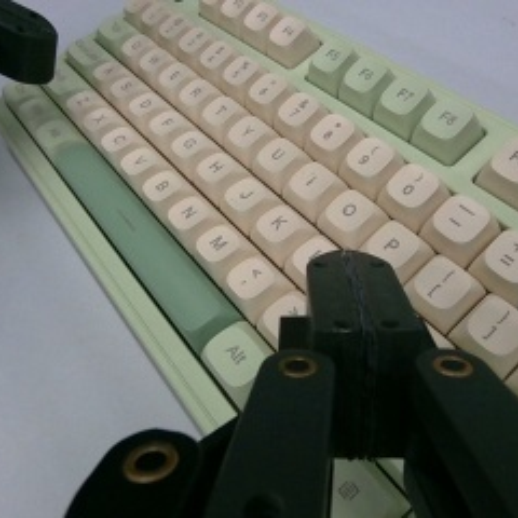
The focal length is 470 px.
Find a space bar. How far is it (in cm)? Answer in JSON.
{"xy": [191, 301], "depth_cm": 14.8}
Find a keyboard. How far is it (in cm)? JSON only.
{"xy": [232, 147], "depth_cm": 18.1}
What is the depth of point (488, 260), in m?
0.13
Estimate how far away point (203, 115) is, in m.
0.19
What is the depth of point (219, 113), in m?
0.19
